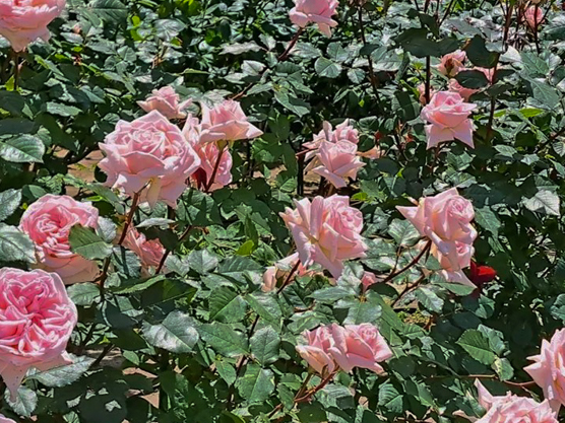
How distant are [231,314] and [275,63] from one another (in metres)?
1.03

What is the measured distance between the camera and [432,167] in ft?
7.30

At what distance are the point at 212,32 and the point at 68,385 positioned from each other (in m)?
1.63

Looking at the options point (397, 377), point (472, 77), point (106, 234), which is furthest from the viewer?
point (472, 77)

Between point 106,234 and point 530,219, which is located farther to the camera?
point 530,219

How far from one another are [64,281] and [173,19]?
1.16 meters

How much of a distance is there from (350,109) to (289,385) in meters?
1.40

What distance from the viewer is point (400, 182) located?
2.09 metres

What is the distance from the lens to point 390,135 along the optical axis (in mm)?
2366

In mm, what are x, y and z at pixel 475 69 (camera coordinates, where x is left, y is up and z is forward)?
(-395, 293, 2226)

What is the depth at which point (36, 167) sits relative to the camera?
2.01 metres

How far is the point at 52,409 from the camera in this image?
139 centimetres

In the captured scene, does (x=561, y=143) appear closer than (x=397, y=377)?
No

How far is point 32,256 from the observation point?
133 centimetres

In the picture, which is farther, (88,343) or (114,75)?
(114,75)

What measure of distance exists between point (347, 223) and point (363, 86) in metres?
1.23

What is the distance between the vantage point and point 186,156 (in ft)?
4.34

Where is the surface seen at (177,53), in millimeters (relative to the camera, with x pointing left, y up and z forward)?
(247, 373, 2513)

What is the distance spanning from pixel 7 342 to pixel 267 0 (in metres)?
2.20

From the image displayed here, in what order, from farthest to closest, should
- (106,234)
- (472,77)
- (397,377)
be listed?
(472,77) → (397,377) → (106,234)

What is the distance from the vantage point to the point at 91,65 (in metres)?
2.03

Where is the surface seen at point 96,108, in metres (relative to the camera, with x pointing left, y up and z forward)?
(0.36, 0.20, 2.03)

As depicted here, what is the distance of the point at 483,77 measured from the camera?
6.95ft
